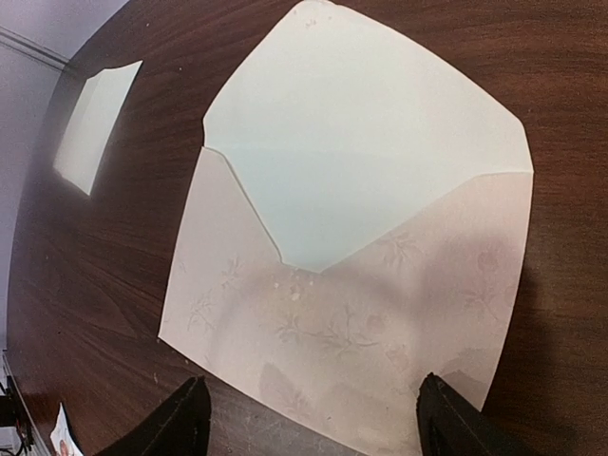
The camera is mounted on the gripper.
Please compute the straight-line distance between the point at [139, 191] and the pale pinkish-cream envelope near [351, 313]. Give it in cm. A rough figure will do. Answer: As the crow flies, the point at [139, 191] to the pale pinkish-cream envelope near [351, 313] is 17 cm.
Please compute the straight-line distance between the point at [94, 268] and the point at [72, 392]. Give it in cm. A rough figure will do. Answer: As the crow flies, the point at [94, 268] to the point at [72, 392] is 14 cm.
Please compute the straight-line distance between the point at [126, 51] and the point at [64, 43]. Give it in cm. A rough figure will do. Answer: As the crow flies, the point at [126, 51] to the point at [64, 43] is 46 cm.
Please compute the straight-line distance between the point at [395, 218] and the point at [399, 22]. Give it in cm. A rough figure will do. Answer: As the crow flies, the point at [395, 218] to the point at [399, 22] is 9 cm.
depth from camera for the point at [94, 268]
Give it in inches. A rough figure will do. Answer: The estimated depth of the point at [94, 268] from the camera is 9 in.
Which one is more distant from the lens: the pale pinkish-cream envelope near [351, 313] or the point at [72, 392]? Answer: Given the pale pinkish-cream envelope near [351, 313] and the point at [72, 392], the farther one from the lens is the point at [72, 392].
